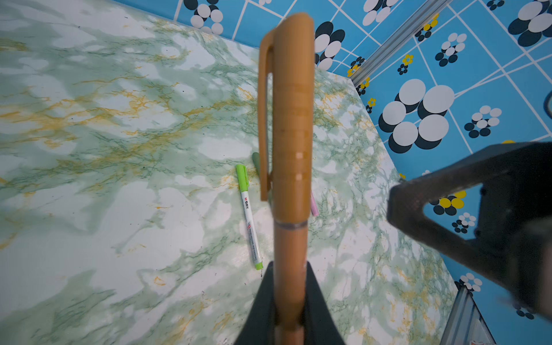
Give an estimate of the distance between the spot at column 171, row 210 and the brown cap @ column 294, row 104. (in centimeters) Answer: Roughly 23.5 centimeters.
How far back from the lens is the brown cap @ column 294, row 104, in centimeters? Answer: Roughly 5.5 centimeters.
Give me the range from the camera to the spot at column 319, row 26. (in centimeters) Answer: Roughly 51.9 centimeters.
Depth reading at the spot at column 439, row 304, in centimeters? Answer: Roughly 45.5 centimeters.
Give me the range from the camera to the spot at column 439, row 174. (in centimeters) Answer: Roughly 7.2 centimeters.
